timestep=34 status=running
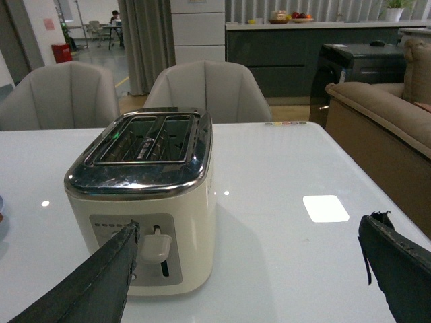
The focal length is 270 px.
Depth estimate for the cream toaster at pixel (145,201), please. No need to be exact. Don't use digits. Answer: Twenty-five centimetres
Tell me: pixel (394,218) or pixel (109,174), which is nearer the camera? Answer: Pixel (109,174)
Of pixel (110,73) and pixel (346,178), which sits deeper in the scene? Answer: Pixel (110,73)
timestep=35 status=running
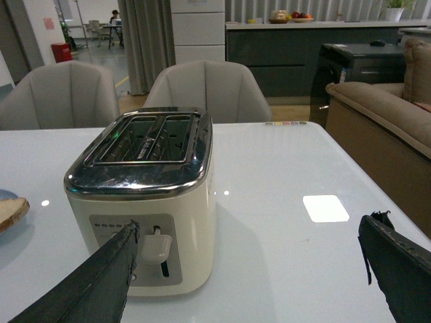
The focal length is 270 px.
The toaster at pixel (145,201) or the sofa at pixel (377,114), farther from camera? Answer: The sofa
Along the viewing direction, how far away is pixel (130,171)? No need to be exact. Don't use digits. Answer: Twenty-seven centimetres
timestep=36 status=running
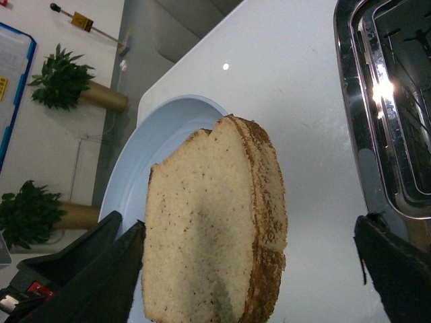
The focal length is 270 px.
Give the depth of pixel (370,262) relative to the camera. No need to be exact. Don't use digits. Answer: Nine centimetres
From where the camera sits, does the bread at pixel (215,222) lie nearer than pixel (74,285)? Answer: No
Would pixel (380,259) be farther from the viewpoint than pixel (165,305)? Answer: No
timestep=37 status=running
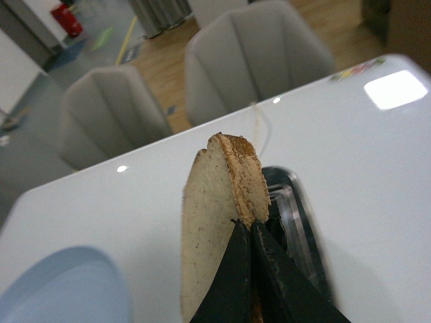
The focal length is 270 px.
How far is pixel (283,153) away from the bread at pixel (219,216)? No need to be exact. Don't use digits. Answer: Fifty-two centimetres
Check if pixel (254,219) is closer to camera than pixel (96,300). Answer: Yes
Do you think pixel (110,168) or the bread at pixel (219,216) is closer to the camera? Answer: The bread at pixel (219,216)
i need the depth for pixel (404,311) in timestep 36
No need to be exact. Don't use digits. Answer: Eight centimetres
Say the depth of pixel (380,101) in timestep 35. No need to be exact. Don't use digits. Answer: One hundred twenty-five centimetres
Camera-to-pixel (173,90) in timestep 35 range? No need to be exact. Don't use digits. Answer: One hundred centimetres
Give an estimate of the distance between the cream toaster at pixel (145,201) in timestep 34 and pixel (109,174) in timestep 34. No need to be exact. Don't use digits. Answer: Five centimetres
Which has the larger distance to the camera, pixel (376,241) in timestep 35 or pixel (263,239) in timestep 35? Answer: Pixel (263,239) in timestep 35
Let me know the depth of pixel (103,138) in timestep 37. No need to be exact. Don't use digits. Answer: One hundred seven centimetres
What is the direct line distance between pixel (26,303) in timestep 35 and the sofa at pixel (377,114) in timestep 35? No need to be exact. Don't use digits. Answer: One hundred thirty-eight centimetres
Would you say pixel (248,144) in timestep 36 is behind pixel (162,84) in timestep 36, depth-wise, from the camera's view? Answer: No
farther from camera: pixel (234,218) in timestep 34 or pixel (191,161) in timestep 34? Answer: Pixel (234,218) in timestep 34
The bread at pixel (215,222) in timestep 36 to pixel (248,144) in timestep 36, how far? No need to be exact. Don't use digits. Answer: Four centimetres
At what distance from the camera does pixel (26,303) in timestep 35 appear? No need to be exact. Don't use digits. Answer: Thirty-six centimetres
